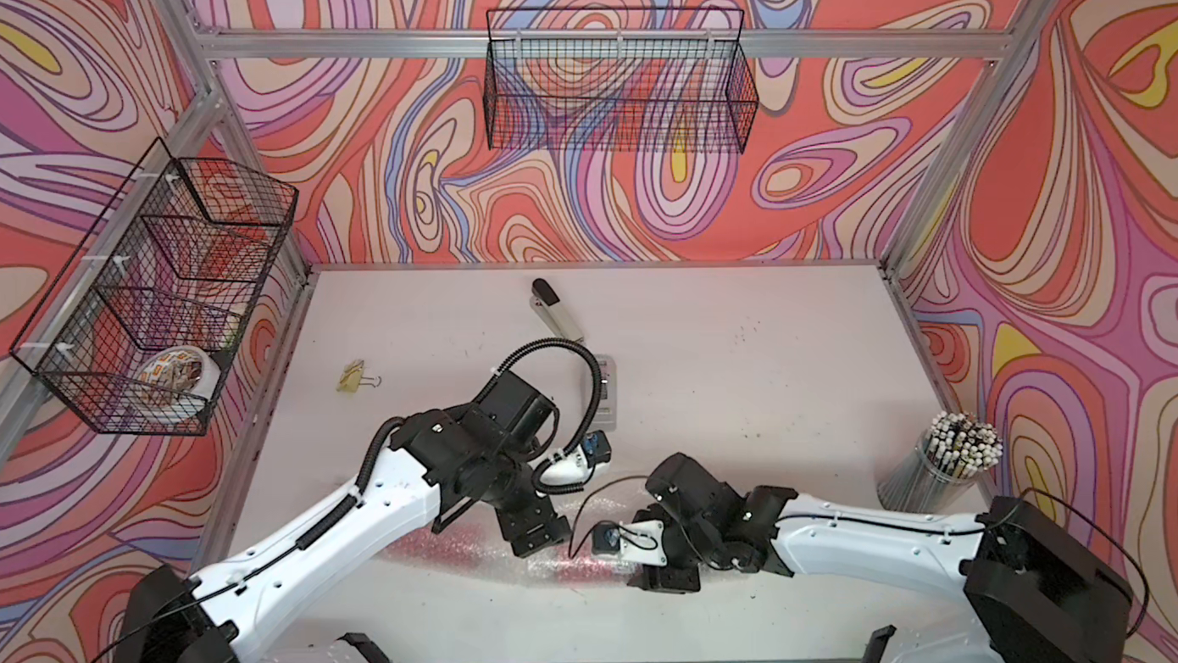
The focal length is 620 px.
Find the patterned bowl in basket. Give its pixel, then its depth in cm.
(180, 381), 73.3 cm
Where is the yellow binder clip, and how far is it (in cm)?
(350, 381), 103.5 cm
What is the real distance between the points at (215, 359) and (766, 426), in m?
0.79
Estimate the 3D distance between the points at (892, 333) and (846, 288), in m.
0.12
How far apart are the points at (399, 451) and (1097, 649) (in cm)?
53.3
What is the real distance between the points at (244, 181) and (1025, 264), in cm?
111.7
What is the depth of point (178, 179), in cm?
83.4
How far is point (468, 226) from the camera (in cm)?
119.2
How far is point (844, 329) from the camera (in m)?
1.13
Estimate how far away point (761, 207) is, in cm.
117.1
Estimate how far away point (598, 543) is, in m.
0.72
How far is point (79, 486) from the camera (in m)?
0.71
